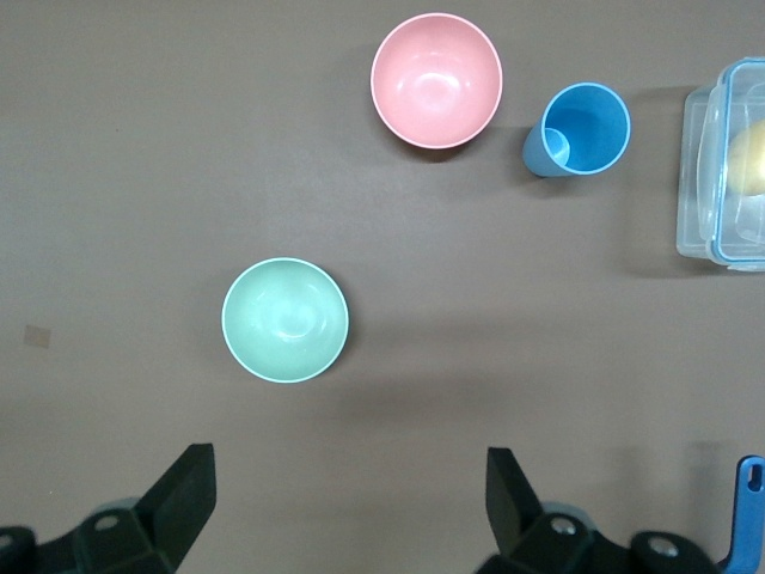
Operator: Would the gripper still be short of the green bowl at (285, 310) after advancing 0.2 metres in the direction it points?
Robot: Yes.
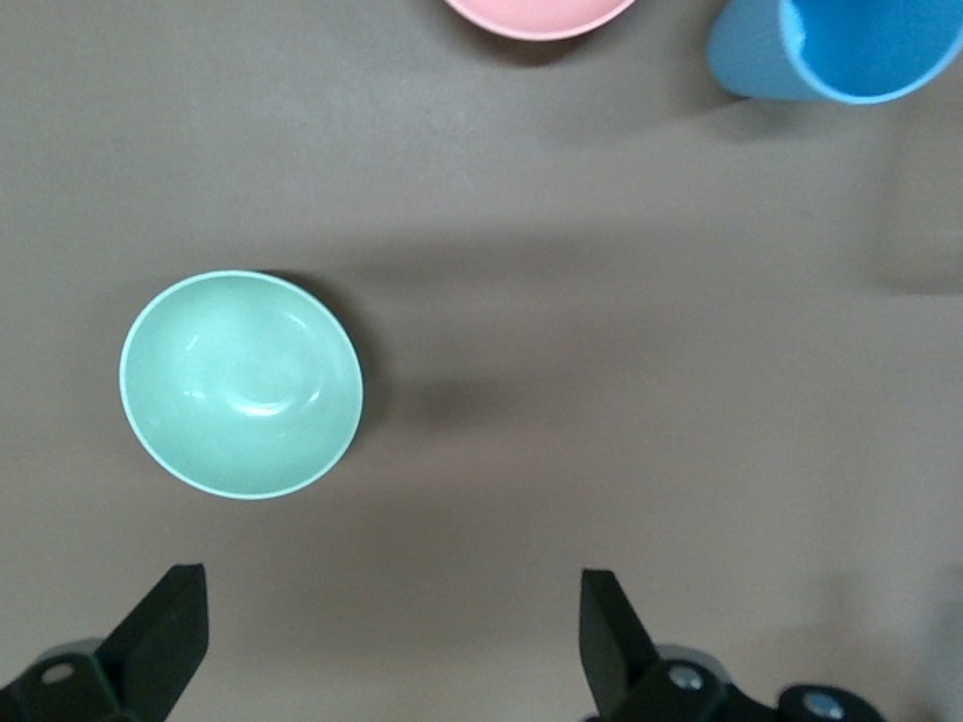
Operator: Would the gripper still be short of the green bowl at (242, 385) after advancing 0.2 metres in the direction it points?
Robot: Yes.
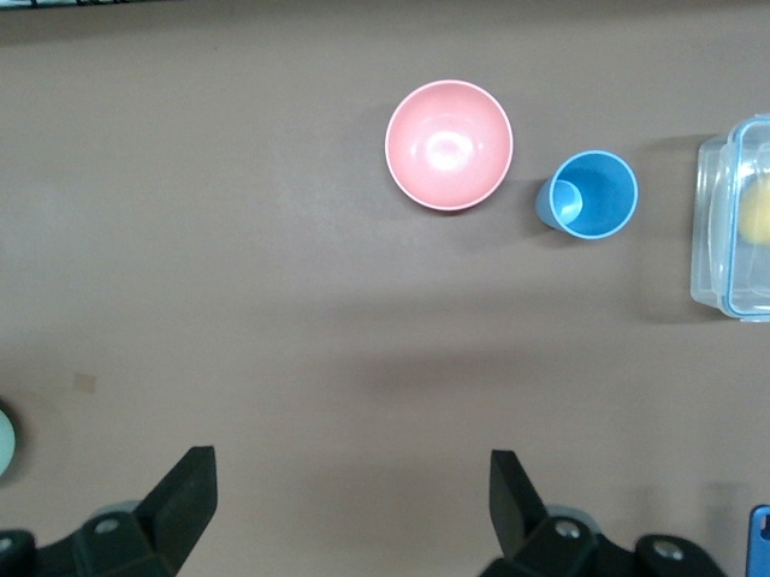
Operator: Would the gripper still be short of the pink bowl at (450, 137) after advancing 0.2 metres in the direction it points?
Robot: Yes.
